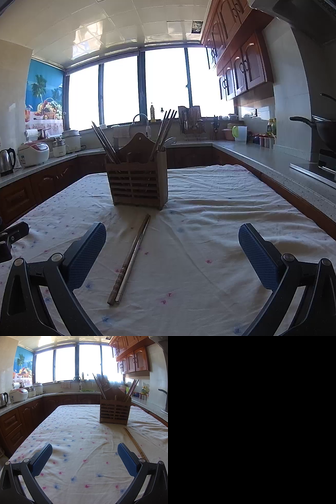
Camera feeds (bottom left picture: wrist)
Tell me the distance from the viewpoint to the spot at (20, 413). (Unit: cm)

82.9 cm

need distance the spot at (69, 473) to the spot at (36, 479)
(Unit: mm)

80 mm

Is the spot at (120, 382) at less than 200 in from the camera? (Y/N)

Y

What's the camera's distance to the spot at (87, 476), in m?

0.142 m

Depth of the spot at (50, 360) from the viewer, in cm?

167.1 cm

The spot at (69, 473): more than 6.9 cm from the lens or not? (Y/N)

Y

